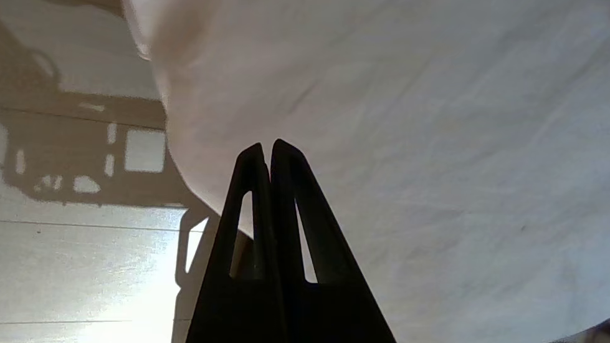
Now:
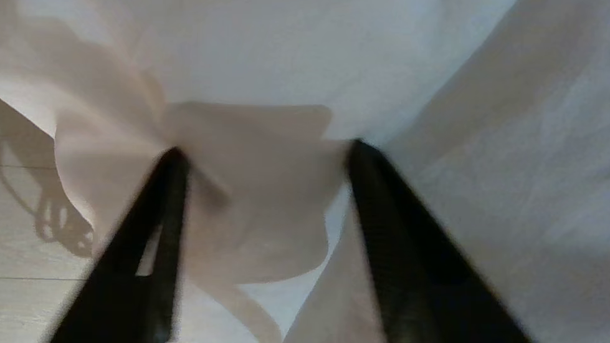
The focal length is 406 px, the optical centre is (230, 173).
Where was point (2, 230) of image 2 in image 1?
out of view
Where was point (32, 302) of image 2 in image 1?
out of view
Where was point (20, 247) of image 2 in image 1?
out of view
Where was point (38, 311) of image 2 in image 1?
out of view
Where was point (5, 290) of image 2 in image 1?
out of view
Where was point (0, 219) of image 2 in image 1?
out of view
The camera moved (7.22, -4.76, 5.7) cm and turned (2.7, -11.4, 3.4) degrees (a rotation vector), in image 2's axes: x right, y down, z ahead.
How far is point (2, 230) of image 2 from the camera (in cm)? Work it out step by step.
In image 1: out of view, so can't triangulate
Depth by eye ~ 69.6 cm
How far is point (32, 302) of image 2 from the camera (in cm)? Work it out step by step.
In image 1: out of view, so can't triangulate
Depth by eye ~ 72.1 cm
